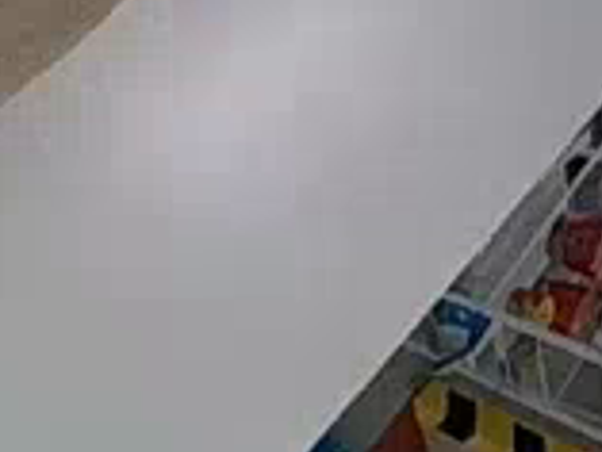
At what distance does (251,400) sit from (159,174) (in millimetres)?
162

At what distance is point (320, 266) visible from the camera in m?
0.493

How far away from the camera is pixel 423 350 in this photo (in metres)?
1.930

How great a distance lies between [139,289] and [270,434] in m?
0.154

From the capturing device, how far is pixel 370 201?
0.509 metres

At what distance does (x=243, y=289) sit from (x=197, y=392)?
59 mm

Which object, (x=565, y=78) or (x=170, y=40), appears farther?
(x=565, y=78)

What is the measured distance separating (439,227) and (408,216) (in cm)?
3.8

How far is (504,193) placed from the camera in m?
0.626

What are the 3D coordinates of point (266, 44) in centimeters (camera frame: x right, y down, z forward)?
(-1.8, -8.9, 40.4)

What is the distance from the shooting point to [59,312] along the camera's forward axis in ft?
1.176

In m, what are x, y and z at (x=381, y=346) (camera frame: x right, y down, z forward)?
(0.048, 0.076, 0.565)

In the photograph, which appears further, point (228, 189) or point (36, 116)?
point (228, 189)

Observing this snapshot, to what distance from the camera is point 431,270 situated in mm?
582

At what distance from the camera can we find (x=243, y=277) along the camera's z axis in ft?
1.461

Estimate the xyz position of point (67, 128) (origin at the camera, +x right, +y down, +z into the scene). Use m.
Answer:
(-0.096, -0.040, 0.331)

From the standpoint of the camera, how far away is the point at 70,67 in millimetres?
323

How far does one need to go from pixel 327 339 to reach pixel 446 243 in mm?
121

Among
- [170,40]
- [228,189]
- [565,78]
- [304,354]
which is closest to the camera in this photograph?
[170,40]

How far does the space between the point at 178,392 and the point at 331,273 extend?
12.1 cm

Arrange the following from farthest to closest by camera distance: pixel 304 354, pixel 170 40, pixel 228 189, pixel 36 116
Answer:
pixel 304 354 → pixel 228 189 → pixel 170 40 → pixel 36 116

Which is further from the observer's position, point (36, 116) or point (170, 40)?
point (170, 40)

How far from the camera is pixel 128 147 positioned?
35.9cm
